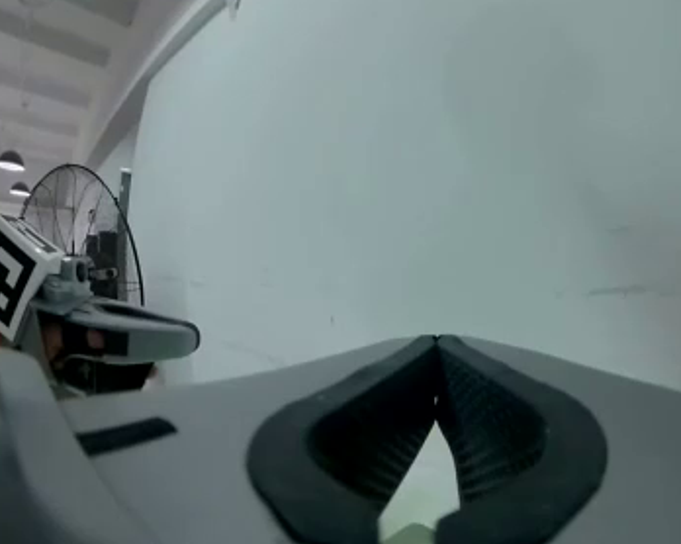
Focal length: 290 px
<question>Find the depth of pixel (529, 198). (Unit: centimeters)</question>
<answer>33.4 cm from the camera.</answer>
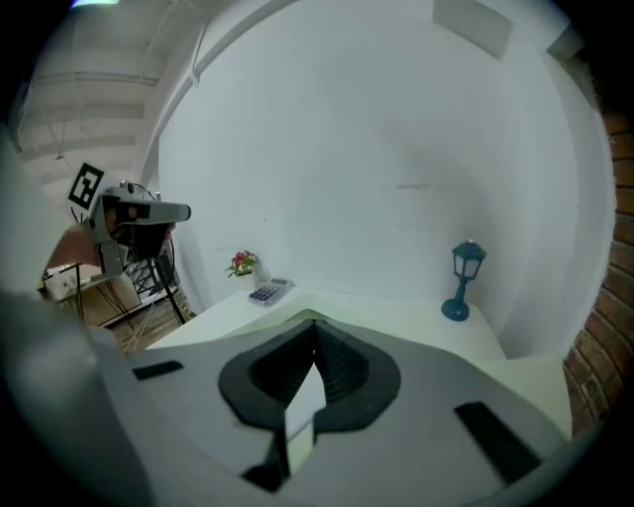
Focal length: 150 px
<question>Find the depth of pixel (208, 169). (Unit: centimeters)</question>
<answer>61.2 cm from the camera.</answer>
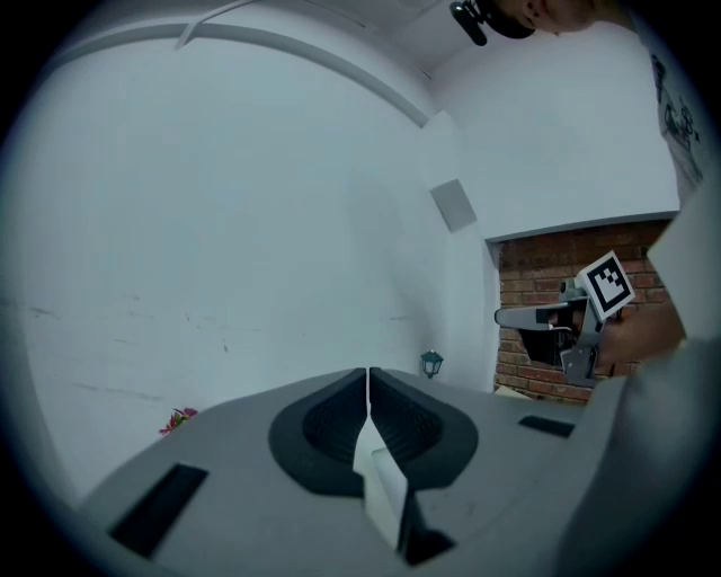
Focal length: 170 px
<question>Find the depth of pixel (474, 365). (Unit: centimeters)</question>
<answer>62.3 cm from the camera.</answer>
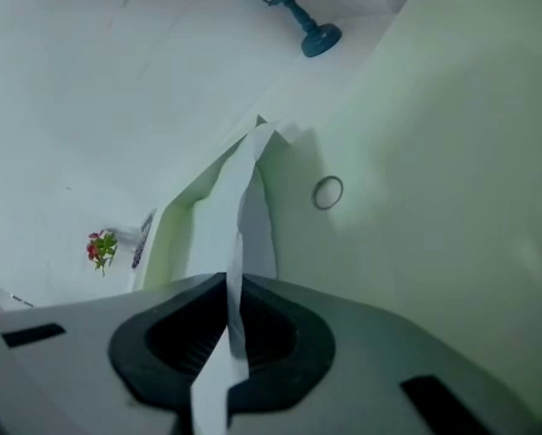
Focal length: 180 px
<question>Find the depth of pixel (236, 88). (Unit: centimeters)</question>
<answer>28.2 cm from the camera.</answer>
